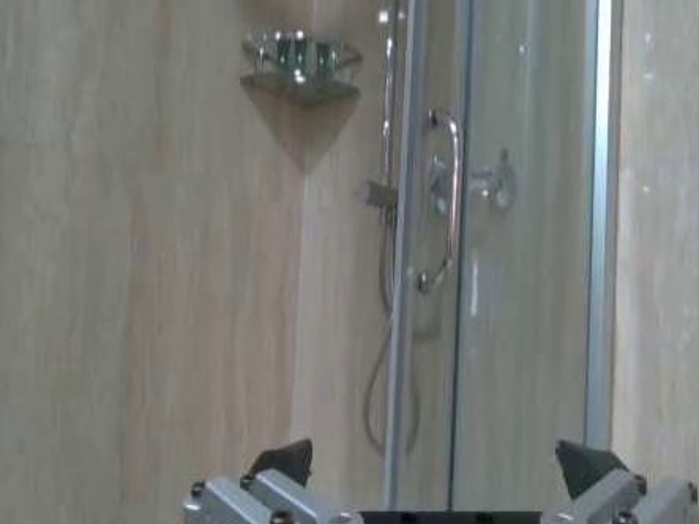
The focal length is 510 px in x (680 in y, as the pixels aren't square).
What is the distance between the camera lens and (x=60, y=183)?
1.099 metres

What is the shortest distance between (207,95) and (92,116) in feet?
0.850

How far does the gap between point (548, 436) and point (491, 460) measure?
0.411 ft

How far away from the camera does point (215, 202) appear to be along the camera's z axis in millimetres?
1303

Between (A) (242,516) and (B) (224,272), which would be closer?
(A) (242,516)

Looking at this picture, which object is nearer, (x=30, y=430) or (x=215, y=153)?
(x=30, y=430)

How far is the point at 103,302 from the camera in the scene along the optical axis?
114.5 cm

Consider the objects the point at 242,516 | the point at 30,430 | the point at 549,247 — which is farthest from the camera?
the point at 30,430

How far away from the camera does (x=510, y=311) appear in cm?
94.9

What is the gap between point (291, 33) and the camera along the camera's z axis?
1.380m

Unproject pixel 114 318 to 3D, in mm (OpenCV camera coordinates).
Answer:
(-498, 91, 1161)

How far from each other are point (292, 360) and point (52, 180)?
63.3 cm

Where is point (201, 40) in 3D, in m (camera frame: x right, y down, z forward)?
(-0.347, -0.395, 1.285)

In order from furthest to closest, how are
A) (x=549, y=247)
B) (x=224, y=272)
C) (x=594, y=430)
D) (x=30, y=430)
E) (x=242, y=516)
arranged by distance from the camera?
(x=224, y=272)
(x=30, y=430)
(x=549, y=247)
(x=594, y=430)
(x=242, y=516)

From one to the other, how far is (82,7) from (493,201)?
883 millimetres

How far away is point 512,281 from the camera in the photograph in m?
0.951

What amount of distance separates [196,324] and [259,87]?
0.485 m

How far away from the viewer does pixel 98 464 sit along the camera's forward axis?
3.731 ft

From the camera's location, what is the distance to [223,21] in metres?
1.324

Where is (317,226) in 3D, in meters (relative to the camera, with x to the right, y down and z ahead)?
(-0.081, -0.072, 1.415)

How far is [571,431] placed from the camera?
822 mm

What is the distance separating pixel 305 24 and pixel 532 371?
3.194 feet

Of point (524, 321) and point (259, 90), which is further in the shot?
point (259, 90)
